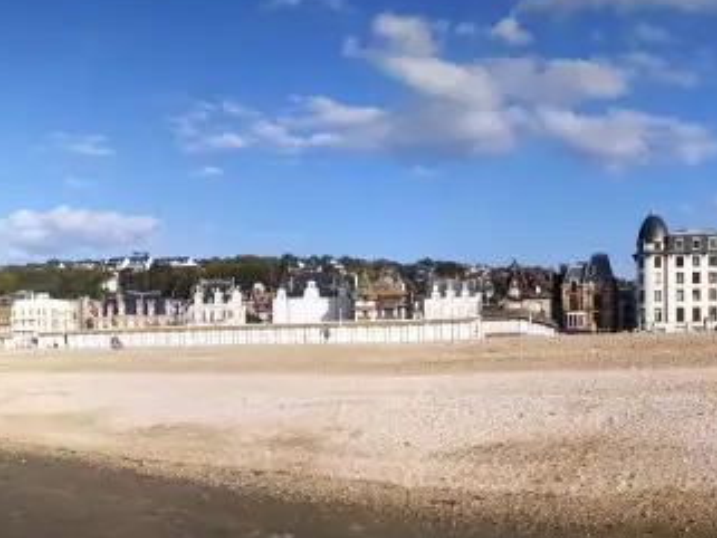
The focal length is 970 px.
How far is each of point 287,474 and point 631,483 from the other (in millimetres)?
6012

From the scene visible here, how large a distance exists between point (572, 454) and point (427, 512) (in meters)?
3.70

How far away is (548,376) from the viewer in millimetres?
27302

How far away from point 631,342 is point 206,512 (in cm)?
3193

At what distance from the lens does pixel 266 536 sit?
12.4 meters

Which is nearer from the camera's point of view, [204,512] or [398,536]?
[398,536]

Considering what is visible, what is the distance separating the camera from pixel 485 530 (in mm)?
11810

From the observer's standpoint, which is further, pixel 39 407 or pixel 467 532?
pixel 39 407

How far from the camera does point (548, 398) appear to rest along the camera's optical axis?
850 inches

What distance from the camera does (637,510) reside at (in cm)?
1206

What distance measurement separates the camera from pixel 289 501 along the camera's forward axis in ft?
47.7

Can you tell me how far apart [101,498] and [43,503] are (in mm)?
787

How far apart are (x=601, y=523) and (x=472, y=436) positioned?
21.1 feet

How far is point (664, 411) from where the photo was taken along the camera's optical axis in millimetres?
18347

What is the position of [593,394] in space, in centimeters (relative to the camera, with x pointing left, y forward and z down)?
(-543, 2181, 291)

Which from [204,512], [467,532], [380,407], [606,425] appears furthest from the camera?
[380,407]

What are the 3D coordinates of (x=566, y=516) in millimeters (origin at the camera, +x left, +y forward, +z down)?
(-2664, 12101, 3200)

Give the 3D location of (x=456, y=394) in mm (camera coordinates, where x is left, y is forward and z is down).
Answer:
(-2487, 24005, 3122)

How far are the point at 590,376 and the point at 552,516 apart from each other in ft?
48.7

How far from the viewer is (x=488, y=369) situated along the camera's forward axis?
32.5 meters

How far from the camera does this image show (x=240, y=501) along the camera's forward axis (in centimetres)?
1489

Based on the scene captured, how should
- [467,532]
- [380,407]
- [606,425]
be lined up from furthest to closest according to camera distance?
1. [380,407]
2. [606,425]
3. [467,532]
